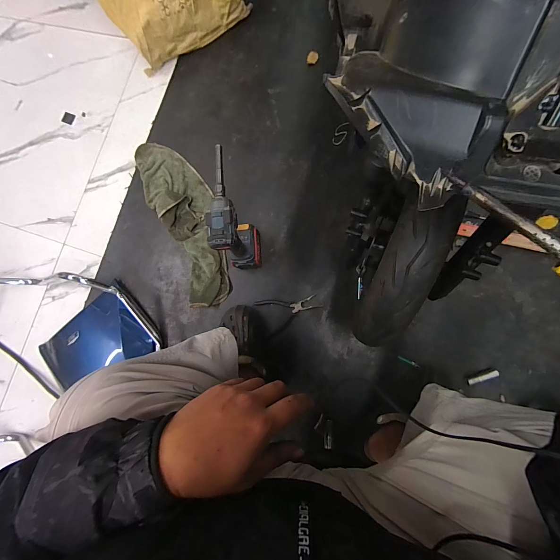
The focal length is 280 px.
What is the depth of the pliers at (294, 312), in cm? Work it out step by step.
Edges: (271, 335), (322, 305)
True size across the line of sight: about 17.4 cm
Apparent size = sqrt((322 - 271)^2 + (335 - 305)^2) = 59 px
Depth = focal length * true size / apparent size = 280 * 17.4 / 59 = 82.6 cm
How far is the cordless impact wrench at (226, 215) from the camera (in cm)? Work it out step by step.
Edges: (215, 157), (261, 263)
True size across the line of sight: about 31.1 cm
Apparent size = sqrt((261 - 215)^2 + (263 - 157)^2) = 116 px
Depth = focal length * true size / apparent size = 280 * 31.1 / 116 = 75.1 cm
